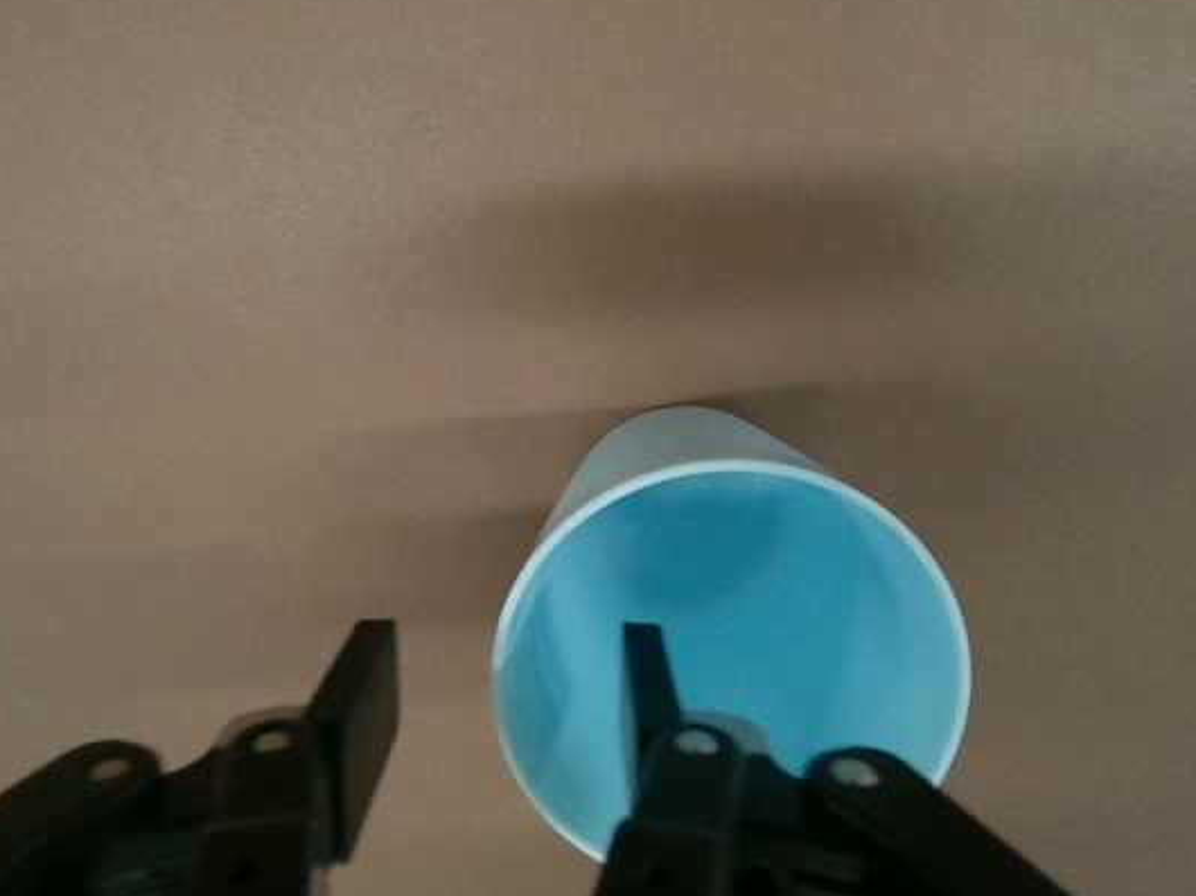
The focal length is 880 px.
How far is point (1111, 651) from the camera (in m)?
0.222
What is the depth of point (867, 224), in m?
0.206
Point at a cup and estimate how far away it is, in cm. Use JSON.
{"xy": [811, 621], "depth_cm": 19.3}
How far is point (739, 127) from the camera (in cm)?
20.3
